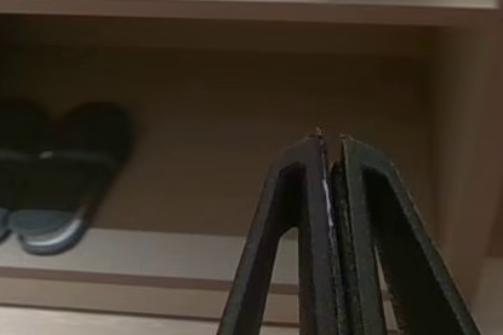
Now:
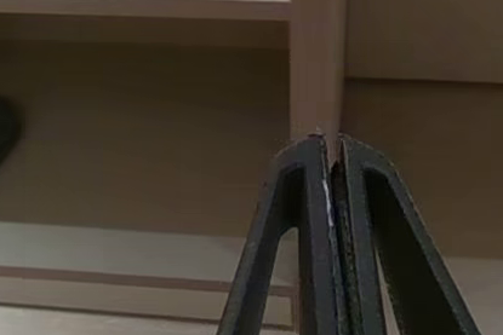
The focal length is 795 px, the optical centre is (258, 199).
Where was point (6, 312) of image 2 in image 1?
[140, 322]
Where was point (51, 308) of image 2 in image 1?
[186, 318]
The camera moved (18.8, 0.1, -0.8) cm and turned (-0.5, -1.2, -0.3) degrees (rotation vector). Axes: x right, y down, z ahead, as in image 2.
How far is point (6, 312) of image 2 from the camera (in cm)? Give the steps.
Same point in image 1: (140, 322)
Lens distortion: small
Without the rotation = (140, 322) rotated by (0.5, 1.2, 0.3) degrees = (156, 314)
Parallax in x = 156 - 6 = 150 px
Pixels from centre = 156 - 258 = -102 px
Depth = (focal length * move right - pixels from centre * move ahead) / parallax = (795 * 18.8 - (-102) * (-0.8)) / 150 = (14946 - 81.6) / 150 = 14864.4 / 150 = 99.1 cm
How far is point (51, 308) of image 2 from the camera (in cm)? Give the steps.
Same point in image 1: (186, 318)
Lens distortion: small
Without the rotation = (186, 318) rotated by (0.5, 1.2, 0.3) degrees = (202, 310)
Parallax in x = 202 - 51 = 151 px
Pixels from centre = 202 - 258 = -56 px
Depth = (focal length * move right - pixels from centre * move ahead) / parallax = (795 * 18.8 - (-56) * (-0.8)) / 151 = (14946 - 44.8) / 151 = 14901.2 / 151 = 98.7 cm
